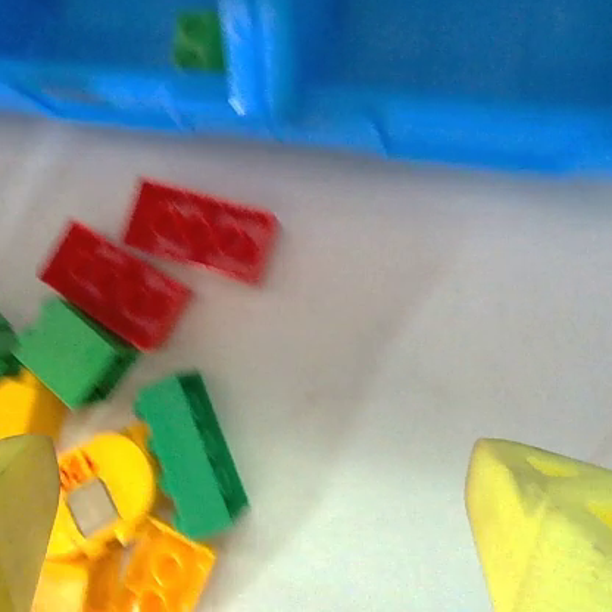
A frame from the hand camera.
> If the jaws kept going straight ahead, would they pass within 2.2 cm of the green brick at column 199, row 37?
Nope
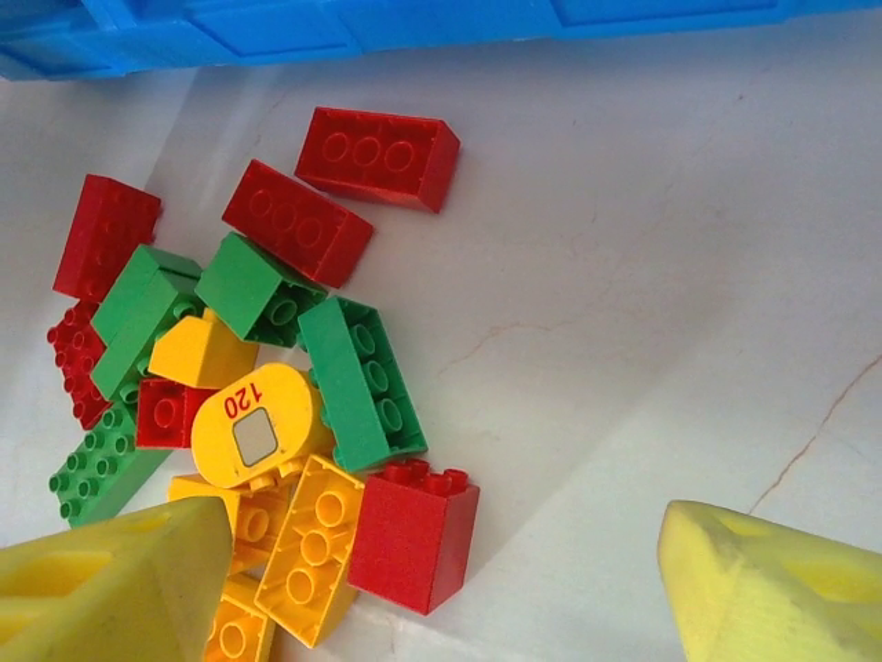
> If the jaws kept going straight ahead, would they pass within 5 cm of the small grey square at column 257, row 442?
Nope
